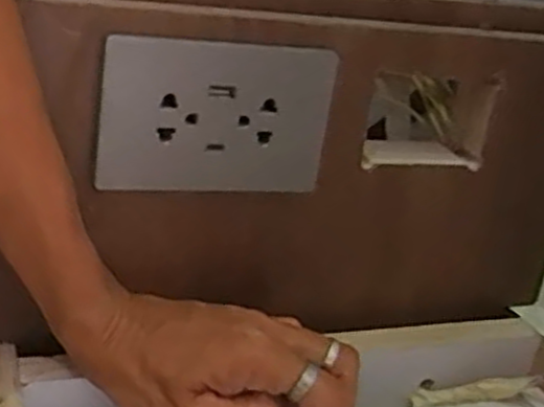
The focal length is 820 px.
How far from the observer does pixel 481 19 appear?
0.489 meters

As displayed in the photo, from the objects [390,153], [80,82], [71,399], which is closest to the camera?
[80,82]

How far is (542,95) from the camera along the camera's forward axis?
0.503 m

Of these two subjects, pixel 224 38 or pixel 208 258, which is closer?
pixel 224 38

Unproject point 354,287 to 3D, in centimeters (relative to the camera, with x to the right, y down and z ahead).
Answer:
(5.0, 5.1, 50.4)

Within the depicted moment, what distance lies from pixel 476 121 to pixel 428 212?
62mm

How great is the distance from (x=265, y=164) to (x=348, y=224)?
0.262 ft

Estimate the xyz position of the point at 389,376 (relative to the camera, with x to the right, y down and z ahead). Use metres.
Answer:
(0.071, 0.104, 0.502)

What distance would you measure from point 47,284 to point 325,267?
7.20 inches

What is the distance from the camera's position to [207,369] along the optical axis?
1.228 ft

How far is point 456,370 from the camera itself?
0.510 meters

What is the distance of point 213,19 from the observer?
0.403 metres

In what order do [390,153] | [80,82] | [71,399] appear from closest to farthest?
[80,82] → [71,399] → [390,153]

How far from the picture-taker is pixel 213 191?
1.415 ft

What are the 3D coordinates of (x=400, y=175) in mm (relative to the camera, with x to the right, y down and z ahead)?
(75, -17, 484)

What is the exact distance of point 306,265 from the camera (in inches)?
19.09

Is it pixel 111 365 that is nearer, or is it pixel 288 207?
pixel 111 365

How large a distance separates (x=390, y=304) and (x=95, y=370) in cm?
20.4

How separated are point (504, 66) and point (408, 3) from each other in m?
0.069

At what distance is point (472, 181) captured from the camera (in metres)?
0.528

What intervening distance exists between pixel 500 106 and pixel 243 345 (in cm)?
22.8

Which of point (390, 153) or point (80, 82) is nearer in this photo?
point (80, 82)

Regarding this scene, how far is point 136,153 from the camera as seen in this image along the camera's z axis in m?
0.401
